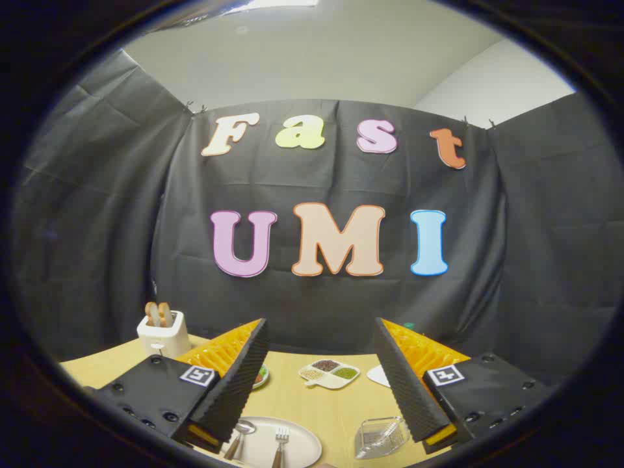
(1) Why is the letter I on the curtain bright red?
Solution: It isn't red; it's light blue.
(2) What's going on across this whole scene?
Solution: A gripper with black and yellow fingers reaches over a light wooden table holding a white toaster with bread, a plate with a fork and spoon, and a divided dish of small foods. Behind the table, black cloth hangs like a backdrop, with colorful letters spelling "Fast UMI". The wide round lens leaves the corners of the picture dark.
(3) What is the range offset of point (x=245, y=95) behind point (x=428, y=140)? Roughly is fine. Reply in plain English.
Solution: That's about 0.58 meters.
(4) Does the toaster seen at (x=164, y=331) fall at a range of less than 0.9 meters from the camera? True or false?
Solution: true
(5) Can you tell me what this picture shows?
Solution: A fisheye view shows two black and yellow gripper fingers over a wooden table set with kitchen things, in front of a dark curtain with colorful letters.
